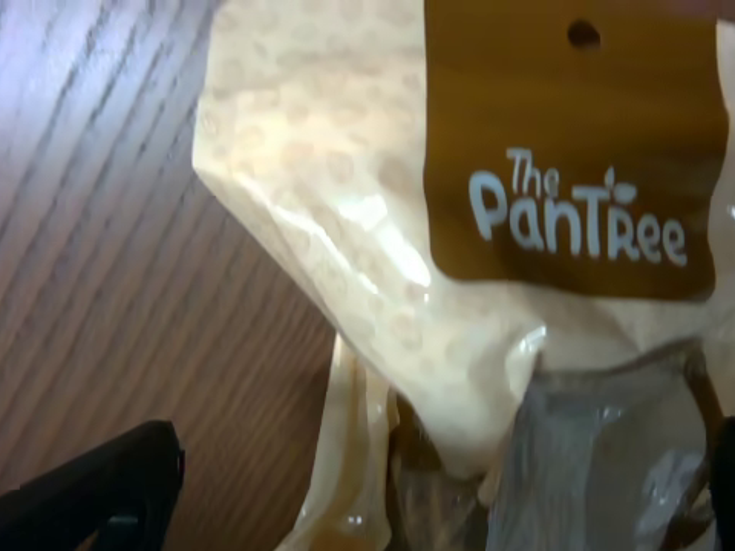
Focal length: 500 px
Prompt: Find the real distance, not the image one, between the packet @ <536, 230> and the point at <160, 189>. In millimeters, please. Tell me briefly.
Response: The direct distance between the packet @ <536, 230> and the point at <160, 189> works out to 89 mm.

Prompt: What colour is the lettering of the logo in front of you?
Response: White

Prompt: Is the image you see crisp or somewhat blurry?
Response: Somewhat blurry

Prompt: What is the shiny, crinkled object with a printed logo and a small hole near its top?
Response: It is a plastic packet branded 'The PanTree'.

